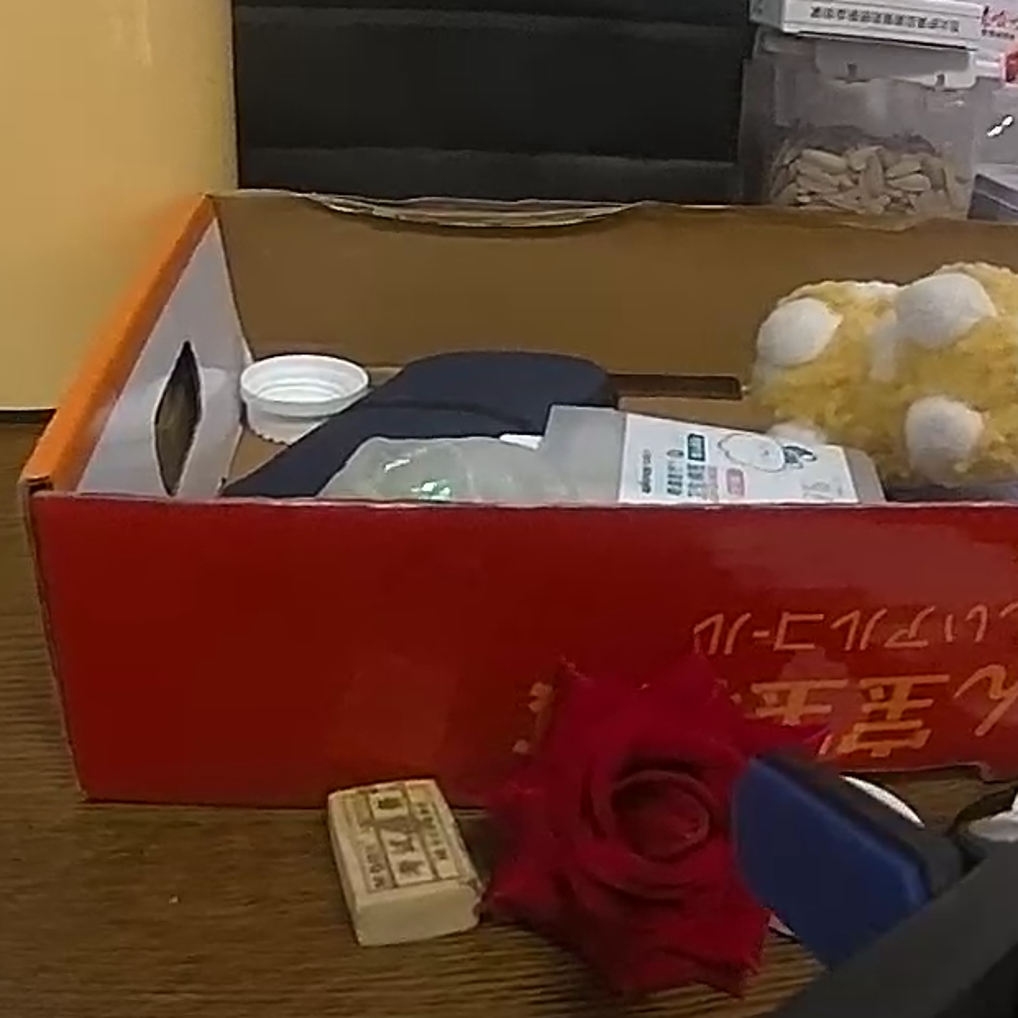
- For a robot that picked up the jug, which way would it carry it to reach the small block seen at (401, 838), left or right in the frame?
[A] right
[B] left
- A
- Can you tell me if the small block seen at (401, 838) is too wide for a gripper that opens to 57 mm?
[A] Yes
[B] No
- B
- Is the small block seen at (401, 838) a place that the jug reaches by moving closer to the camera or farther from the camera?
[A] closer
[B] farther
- A
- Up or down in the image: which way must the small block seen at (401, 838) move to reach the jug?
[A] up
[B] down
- A
